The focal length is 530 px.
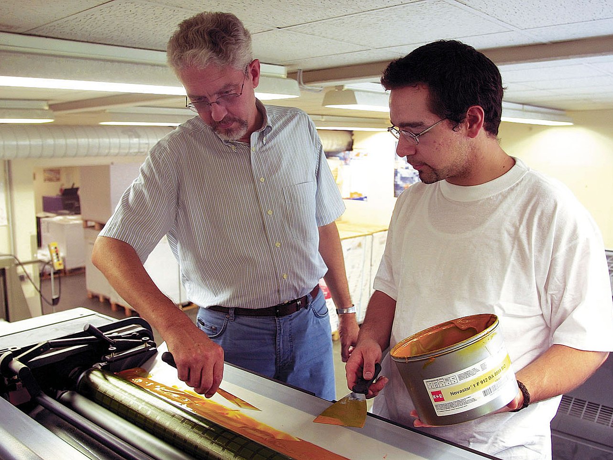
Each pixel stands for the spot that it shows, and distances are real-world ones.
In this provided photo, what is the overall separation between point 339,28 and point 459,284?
1216 mm

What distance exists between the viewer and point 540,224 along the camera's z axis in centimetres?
114

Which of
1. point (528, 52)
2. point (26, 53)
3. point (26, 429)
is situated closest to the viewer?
point (26, 429)

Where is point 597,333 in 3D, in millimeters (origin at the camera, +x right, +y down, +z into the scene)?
(586, 209, 1083)

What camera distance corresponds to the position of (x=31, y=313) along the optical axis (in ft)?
20.0

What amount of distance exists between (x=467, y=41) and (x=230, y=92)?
4.14ft

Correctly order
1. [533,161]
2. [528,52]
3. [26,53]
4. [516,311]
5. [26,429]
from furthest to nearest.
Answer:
[533,161] → [528,52] → [26,53] → [516,311] → [26,429]

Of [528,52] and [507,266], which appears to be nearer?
[507,266]

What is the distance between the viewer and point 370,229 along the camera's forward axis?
6650 mm

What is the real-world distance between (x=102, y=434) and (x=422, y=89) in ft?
3.22

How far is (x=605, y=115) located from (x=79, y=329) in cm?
602

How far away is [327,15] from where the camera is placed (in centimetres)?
182

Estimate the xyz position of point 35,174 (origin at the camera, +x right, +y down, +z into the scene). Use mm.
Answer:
(-6133, -1243, 11967)

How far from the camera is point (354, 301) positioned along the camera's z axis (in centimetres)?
605

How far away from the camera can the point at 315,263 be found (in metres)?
1.79

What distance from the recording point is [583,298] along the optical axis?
109 centimetres

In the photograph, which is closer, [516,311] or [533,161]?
[516,311]

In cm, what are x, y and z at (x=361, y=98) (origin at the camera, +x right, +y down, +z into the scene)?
(35, -84, 343)

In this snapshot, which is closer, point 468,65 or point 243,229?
point 468,65

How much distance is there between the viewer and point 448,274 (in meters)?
1.25

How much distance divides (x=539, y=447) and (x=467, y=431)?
0.15m

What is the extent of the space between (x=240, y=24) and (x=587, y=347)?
119cm

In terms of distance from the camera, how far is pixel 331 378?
1.86m
